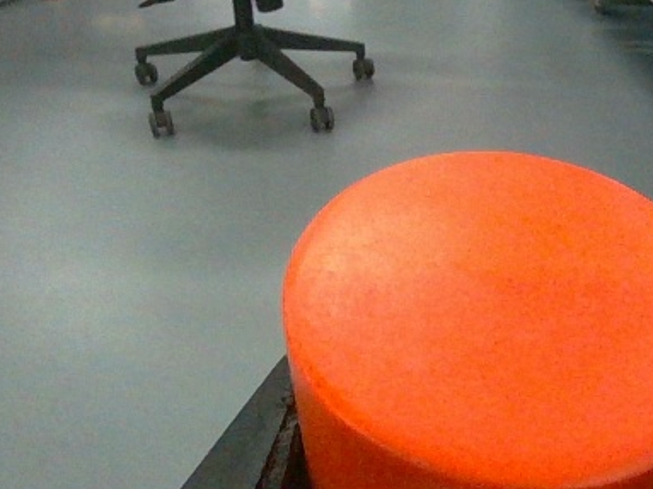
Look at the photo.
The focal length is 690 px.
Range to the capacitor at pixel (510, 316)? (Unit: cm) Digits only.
6.2
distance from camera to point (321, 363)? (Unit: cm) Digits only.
6.2
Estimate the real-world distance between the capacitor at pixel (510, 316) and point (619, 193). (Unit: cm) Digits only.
2.2
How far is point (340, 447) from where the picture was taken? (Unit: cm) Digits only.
6.4
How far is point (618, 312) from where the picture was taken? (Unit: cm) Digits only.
6.1
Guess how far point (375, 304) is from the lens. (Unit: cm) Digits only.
6.4
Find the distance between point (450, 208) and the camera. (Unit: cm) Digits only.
7.0
